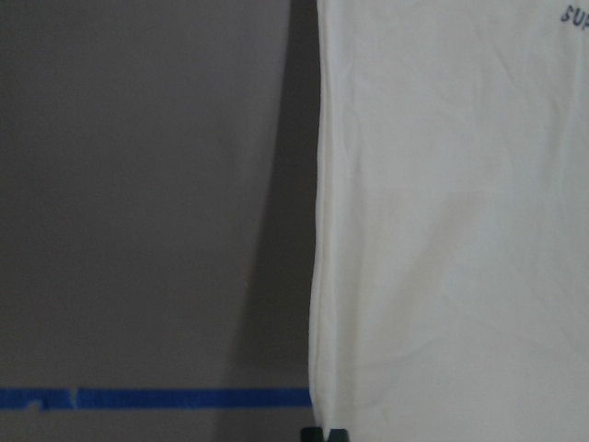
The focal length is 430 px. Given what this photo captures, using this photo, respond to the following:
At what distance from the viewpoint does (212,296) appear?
0.219 meters

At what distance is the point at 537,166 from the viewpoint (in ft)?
0.842

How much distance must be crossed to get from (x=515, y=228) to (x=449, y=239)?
4.7 cm

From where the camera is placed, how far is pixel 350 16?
22.3cm

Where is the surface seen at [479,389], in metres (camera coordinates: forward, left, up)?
(0.254, -0.110, -0.098)

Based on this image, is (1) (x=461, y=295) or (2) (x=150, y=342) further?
(1) (x=461, y=295)

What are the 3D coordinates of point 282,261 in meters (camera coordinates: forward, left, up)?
(0.223, 0.007, -0.020)

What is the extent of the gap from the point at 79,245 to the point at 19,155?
0.161 ft

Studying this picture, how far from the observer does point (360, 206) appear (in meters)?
0.227

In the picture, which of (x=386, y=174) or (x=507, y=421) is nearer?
(x=386, y=174)

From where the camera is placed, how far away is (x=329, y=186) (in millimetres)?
217

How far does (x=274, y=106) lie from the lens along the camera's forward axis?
0.712ft

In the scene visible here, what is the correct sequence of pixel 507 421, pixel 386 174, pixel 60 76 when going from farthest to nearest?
pixel 507 421
pixel 386 174
pixel 60 76

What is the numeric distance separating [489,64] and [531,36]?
0.032 m

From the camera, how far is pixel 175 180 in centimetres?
21.1

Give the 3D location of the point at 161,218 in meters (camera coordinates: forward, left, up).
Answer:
(0.212, 0.066, 0.002)

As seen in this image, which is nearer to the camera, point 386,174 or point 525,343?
point 386,174

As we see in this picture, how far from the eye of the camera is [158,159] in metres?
0.209

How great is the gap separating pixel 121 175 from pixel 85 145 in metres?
0.021

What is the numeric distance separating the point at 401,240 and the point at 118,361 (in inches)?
6.27

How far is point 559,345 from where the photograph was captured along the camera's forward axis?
27.0 centimetres

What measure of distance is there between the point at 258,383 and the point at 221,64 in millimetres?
164

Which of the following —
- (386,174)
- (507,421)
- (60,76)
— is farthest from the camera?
(507,421)
